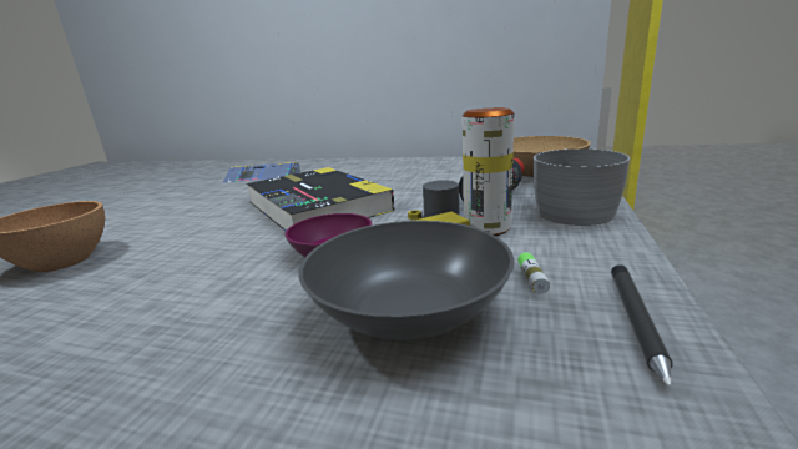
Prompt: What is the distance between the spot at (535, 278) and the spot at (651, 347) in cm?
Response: 9.8 centimeters

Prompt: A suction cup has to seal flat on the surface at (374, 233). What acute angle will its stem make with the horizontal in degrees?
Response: 27 deg

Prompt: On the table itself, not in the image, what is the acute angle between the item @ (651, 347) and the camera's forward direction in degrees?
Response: 18 deg

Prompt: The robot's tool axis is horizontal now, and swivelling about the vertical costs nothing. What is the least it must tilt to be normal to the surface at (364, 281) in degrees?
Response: 52 deg

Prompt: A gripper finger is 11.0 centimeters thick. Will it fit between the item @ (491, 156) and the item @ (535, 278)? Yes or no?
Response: No

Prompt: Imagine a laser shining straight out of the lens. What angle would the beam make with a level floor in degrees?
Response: 20 deg

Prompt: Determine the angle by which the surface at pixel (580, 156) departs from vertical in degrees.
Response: 1 deg

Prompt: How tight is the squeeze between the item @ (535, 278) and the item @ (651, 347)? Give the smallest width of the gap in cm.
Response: 5.0 centimeters

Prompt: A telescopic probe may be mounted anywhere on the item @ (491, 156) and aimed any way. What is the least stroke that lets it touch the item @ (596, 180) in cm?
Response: 4.2 centimeters

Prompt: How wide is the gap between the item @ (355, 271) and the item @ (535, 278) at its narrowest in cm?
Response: 3.6 centimeters

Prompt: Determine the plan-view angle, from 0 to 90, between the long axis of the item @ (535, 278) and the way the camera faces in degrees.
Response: 4 deg

